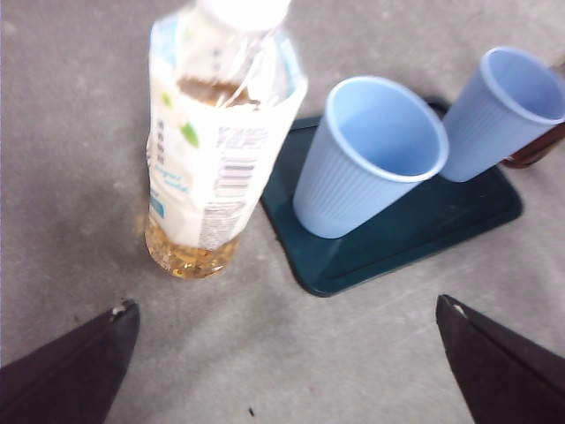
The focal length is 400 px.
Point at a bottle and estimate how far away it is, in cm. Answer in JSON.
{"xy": [228, 81], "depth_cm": 14.7}
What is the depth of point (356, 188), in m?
0.254
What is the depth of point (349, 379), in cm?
28.1
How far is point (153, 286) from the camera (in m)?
0.272
